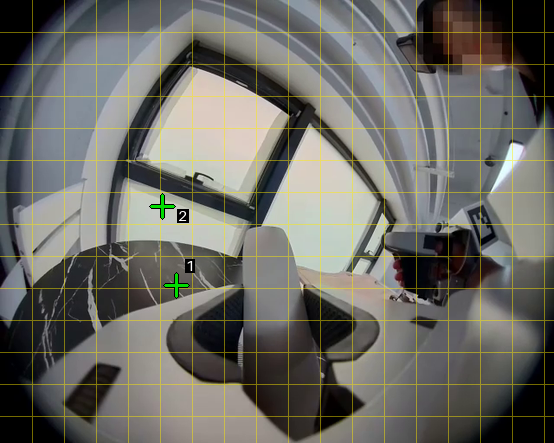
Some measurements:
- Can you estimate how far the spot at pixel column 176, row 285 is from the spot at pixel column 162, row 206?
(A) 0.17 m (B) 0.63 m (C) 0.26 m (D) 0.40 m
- B
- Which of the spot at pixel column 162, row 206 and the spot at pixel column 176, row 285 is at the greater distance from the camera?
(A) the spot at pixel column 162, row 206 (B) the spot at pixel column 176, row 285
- A
